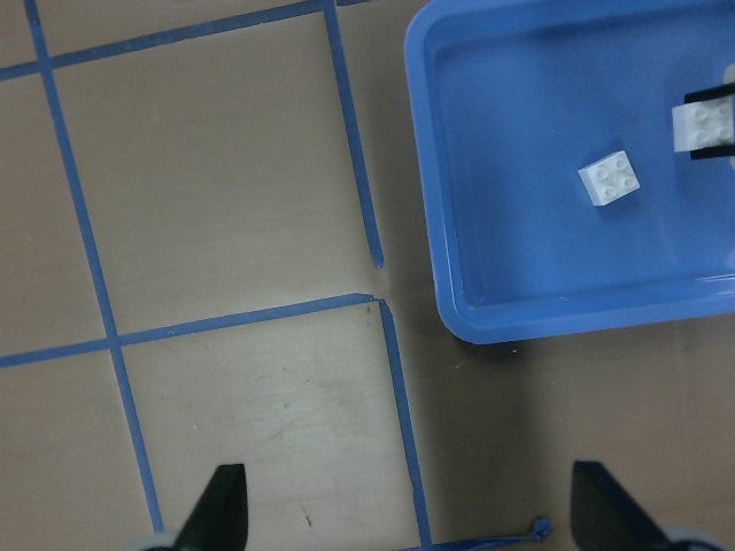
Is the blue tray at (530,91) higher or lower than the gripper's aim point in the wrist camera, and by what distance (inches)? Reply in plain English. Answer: According to the wrist camera, the blue tray sits relative to the claw's center line at 7.0 in up.
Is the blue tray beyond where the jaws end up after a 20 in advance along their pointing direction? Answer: No
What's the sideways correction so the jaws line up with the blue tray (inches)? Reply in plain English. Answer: To line the gripper up with the blue tray, it needs to move 4.5 in to the right.
